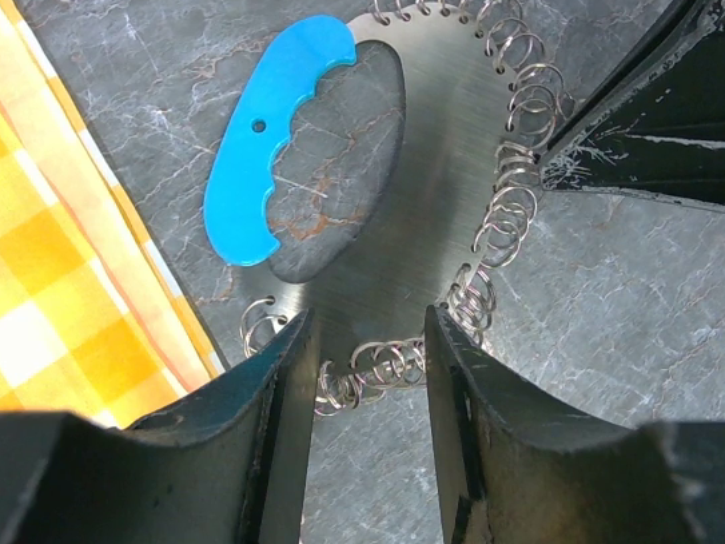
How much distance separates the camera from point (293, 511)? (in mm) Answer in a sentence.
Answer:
Point (293, 511) sits about 110 millimetres away.
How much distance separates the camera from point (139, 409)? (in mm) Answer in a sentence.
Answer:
Point (139, 409) sits about 211 millimetres away.
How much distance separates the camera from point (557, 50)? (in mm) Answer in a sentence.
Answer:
Point (557, 50) sits about 242 millimetres away.
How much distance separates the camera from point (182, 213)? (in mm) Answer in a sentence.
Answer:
Point (182, 213) sits about 222 millimetres away.
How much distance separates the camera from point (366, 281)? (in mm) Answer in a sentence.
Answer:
Point (366, 281) sits about 228 millimetres away.
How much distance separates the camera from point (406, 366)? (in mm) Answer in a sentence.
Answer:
Point (406, 366) sits about 227 millimetres away.
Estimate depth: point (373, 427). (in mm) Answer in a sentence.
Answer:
Point (373, 427) sits about 225 millimetres away.
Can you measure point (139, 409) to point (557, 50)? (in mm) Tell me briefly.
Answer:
Straight line: 243 millimetres.
